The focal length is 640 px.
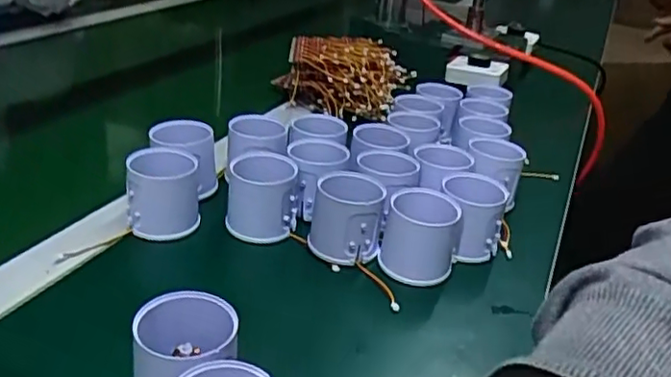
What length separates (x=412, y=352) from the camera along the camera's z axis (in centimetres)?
40.1

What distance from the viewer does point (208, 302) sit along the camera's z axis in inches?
13.30

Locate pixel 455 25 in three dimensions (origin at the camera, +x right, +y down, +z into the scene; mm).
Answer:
(173, -235, 917)

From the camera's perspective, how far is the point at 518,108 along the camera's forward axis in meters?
0.87

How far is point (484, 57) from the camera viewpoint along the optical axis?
82.4 centimetres

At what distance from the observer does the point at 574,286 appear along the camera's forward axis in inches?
12.11

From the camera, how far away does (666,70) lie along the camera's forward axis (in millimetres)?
2400

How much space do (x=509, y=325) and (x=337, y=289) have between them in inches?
4.73

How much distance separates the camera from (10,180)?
85.0 cm

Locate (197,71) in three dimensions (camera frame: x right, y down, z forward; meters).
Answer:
(-0.245, -0.208, 1.129)

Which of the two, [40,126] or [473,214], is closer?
[473,214]

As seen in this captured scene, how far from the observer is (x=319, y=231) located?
1.588 feet

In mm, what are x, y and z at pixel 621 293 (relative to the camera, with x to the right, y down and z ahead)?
(129, 47, 287)

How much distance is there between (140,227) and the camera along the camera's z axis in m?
0.47

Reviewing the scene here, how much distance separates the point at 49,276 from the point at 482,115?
16.98 inches

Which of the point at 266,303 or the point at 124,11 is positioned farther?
the point at 124,11

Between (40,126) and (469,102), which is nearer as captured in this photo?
(469,102)

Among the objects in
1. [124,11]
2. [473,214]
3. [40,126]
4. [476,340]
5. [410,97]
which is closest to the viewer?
[476,340]

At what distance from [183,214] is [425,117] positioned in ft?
0.86

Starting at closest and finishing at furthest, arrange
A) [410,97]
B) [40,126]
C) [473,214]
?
[473,214] → [410,97] → [40,126]

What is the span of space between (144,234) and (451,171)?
24.6 centimetres

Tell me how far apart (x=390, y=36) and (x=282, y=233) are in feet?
1.77

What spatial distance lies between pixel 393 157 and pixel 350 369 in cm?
20.5
